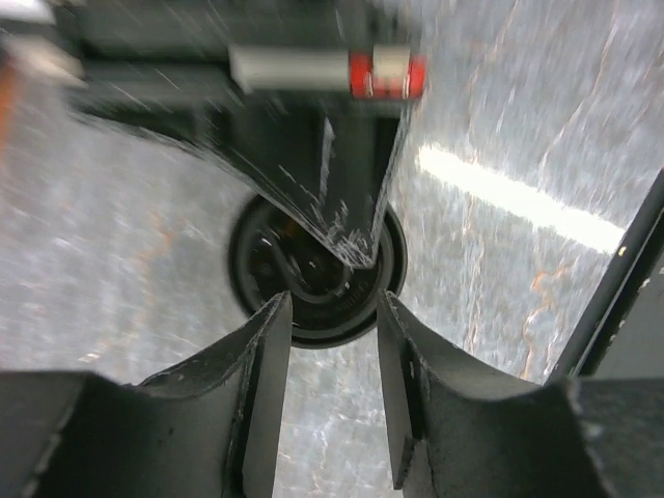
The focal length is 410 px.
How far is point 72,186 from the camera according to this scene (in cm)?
30.4

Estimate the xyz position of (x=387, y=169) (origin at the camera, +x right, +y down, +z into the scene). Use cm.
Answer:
(1.7, -2.8, 13.9)

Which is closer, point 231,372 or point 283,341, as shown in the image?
point 231,372

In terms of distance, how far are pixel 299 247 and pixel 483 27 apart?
210 mm

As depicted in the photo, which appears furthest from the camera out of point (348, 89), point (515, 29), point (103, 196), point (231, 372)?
point (103, 196)

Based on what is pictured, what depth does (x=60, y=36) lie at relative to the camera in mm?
88

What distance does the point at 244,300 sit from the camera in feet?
0.643

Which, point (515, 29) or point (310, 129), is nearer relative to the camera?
point (310, 129)

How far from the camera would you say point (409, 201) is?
0.287 meters

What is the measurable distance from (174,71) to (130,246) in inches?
9.22

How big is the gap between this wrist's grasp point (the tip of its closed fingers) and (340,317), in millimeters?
43

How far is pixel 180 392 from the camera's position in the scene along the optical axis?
0.063 m

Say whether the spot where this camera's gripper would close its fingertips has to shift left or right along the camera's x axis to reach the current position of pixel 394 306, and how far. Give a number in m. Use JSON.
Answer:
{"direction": "right", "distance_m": 0.019}

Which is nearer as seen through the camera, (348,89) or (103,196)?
(348,89)

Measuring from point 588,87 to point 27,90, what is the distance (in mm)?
403

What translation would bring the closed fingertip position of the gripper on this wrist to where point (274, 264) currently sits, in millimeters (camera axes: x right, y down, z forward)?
(-28, -12, 39)

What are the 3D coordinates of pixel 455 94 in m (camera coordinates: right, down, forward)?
(0.081, -0.107, 0.279)

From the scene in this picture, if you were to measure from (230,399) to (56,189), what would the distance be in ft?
1.039

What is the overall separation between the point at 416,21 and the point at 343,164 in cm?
19.4

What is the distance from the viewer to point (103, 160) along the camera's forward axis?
0.301 m

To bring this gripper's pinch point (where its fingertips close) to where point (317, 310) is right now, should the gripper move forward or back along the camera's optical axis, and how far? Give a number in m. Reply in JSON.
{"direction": "forward", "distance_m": 0.041}

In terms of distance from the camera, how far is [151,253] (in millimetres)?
304

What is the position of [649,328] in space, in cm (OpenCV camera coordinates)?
(21.8, 5.5, 28.2)

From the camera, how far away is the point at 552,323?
0.287 metres

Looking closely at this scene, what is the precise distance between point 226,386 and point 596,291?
296 millimetres

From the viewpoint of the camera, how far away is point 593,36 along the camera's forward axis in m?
0.270

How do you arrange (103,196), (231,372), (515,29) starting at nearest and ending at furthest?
(231,372)
(515,29)
(103,196)
